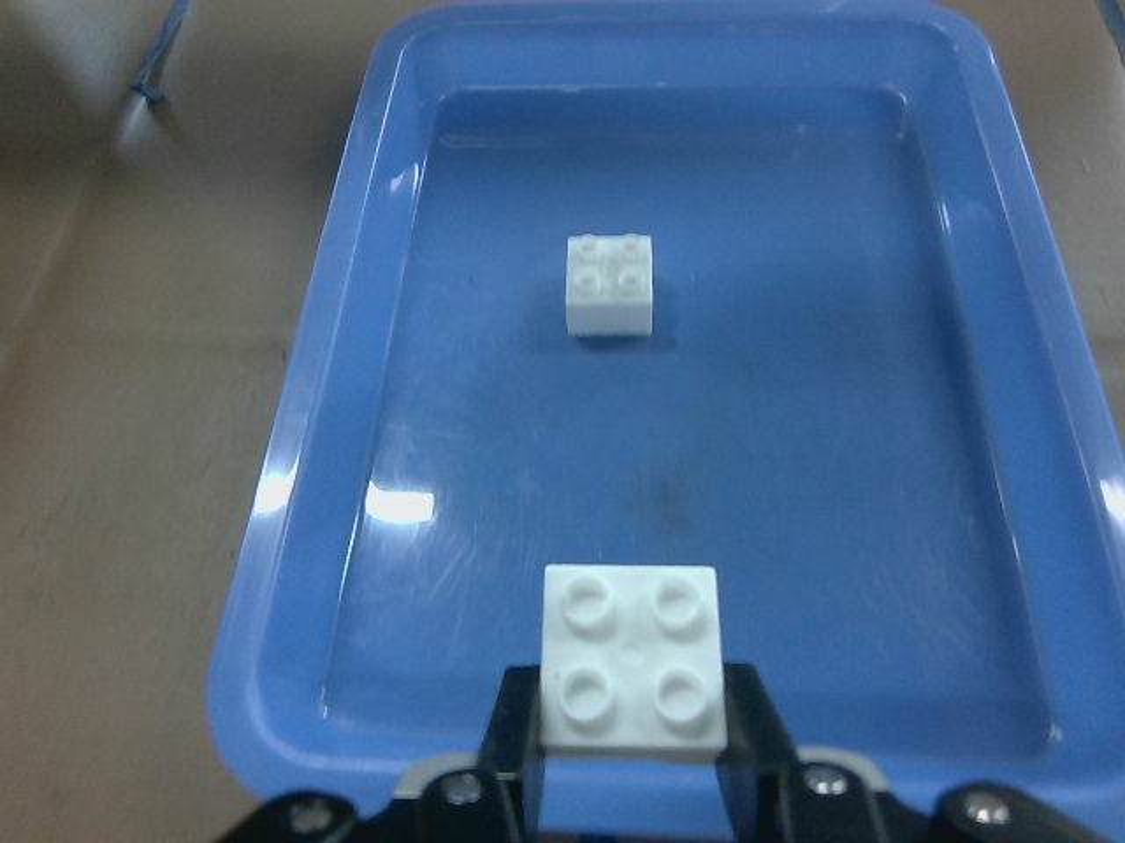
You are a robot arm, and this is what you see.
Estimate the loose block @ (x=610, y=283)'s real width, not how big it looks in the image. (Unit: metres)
0.032 metres
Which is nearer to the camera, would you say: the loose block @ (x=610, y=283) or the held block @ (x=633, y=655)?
the held block
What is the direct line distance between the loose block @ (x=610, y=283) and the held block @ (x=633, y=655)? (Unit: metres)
0.182 metres
